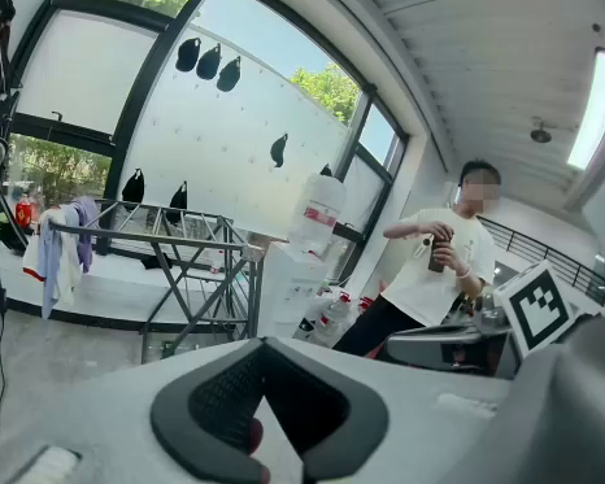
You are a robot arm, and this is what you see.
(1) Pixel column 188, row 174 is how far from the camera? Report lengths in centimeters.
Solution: 112 cm
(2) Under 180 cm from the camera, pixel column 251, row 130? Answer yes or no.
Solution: Yes
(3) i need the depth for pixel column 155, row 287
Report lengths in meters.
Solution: 0.91 m
